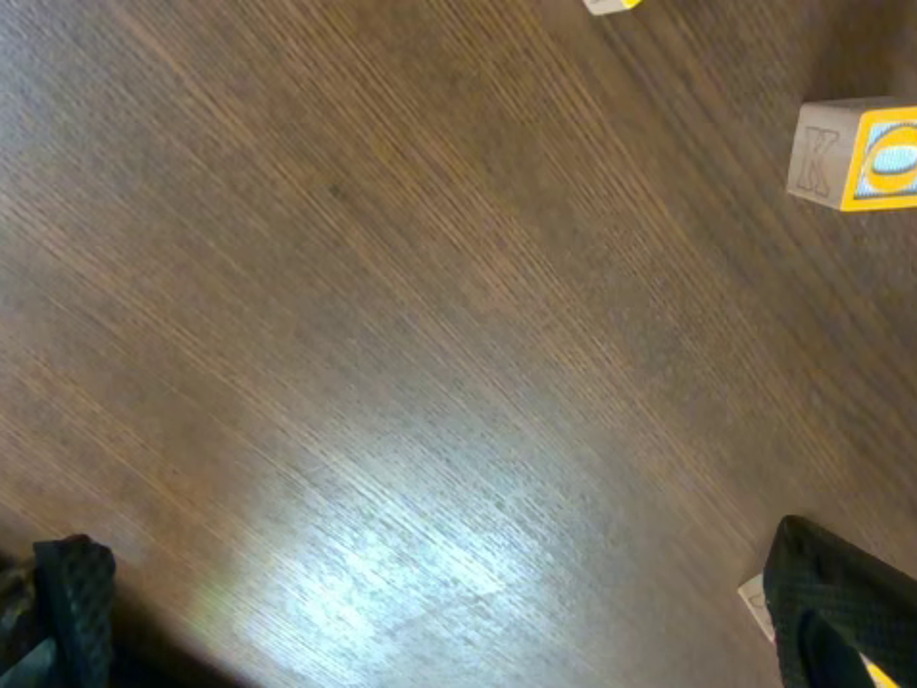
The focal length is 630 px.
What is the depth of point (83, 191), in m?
0.212
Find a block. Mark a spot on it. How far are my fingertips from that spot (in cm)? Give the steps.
Where the fingertips would meet: pixel (414, 568), depth ≈ 9.5 cm
Block: pixel (873, 143), depth ≈ 18.6 cm
Forward = object depth − fingertip depth = 18.6 − 9.5 = 9.1 cm
Right of the fingertips ≈ 13.7 cm
Down from the fingertips ≈ -9.5 cm
Straight-line distance = √(forward² + right² + down²) = √(9.1² + 13.7² + (-9.5)²) = 19.0 cm
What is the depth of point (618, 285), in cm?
23.5
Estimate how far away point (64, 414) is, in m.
0.249
